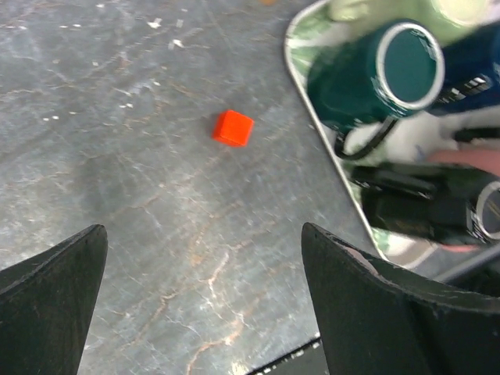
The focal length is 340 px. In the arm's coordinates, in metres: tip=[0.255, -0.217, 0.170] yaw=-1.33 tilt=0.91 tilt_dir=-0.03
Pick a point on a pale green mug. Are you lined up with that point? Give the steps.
Pale green mug: pixel (451, 17)
Going straight down, the gripper lands at: (145, 206)
Gap right in the picture ≈ 0.242 m
Gap up in the picture ≈ 0.160 m
Picture right, in the arm's axes = (cos(yaw), sin(yaw)) = (cos(-1.33), sin(-1.33)) = (0.238, -0.971)
Picture up, in the arm's axes = (-sin(yaw), cos(yaw)) = (0.971, 0.238)
Move = gap right × picture right + gap up × picture up = 0.242 × (0.238, -0.971) + 0.160 × (0.971, 0.238) = (0.213, -0.197) m
New position = tip + move = (0.255, -0.217) + (0.213, -0.197) = (0.468, -0.414) m
Distance to move = √(0.213² + (-0.197)²) = 0.290 m
Lined up (within 0.02 m)? 0.290 ≥ 0.02, so no
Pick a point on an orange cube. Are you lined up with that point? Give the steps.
Orange cube: pixel (232, 128)
Going straight down, the gripper lands at: (145, 206)
Gap right in the picture ≈ 0.072 m
Gap up in the picture ≈ 0.069 m
Picture right, in the arm's axes = (cos(yaw), sin(yaw)) = (cos(-1.33), sin(-1.33)) = (0.238, -0.971)
Picture up, in the arm's axes = (-sin(yaw), cos(yaw)) = (0.971, 0.238)
Move = gap right × picture right + gap up × picture up = 0.072 × (0.238, -0.971) + 0.069 × (0.971, 0.238) = (0.084, -0.053) m
New position = tip + move = (0.255, -0.217) + (0.084, -0.053) = (0.339, -0.270) m
Distance to move = √(0.084² + (-0.053)²) = 0.099 m
Lined up (within 0.02 m)? 0.099 ≥ 0.02, so no
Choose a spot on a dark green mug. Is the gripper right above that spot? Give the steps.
Dark green mug: pixel (375, 80)
Going straight down, the gripper lands at: (145, 206)
Gap right in the picture ≈ 0.169 m
Gap up in the picture ≈ 0.103 m
Picture right, in the arm's axes = (cos(yaw), sin(yaw)) = (cos(-1.33), sin(-1.33)) = (0.238, -0.971)
Picture up, in the arm's axes = (-sin(yaw), cos(yaw)) = (0.971, 0.238)
Move = gap right × picture right + gap up × picture up = 0.169 × (0.238, -0.971) + 0.103 × (0.971, 0.238) = (0.140, -0.140) m
New position = tip + move = (0.255, -0.217) + (0.140, -0.140) = (0.395, -0.357) m
Distance to move = √(0.140² + (-0.140)²) = 0.198 m
Lined up (within 0.02 m)? 0.198 ≥ 0.02, so no
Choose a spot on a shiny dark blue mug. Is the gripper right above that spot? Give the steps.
Shiny dark blue mug: pixel (487, 81)
Going straight down, the gripper lands at: (145, 206)
Gap right in the picture ≈ 0.312 m
Gap up in the picture ≈ 0.116 m
Picture right, in the arm's axes = (cos(yaw), sin(yaw)) = (cos(-1.33), sin(-1.33)) = (0.238, -0.971)
Picture up, in the arm's axes = (-sin(yaw), cos(yaw)) = (0.971, 0.238)
Move = gap right × picture right + gap up × picture up = 0.312 × (0.238, -0.971) + 0.116 × (0.971, 0.238) = (0.187, -0.275) m
New position = tip + move = (0.255, -0.217) + (0.187, -0.275) = (0.442, -0.492) m
Distance to move = √(0.187² + (-0.275)²) = 0.333 m
Lined up (within 0.02 m)? 0.333 ≥ 0.02, so no
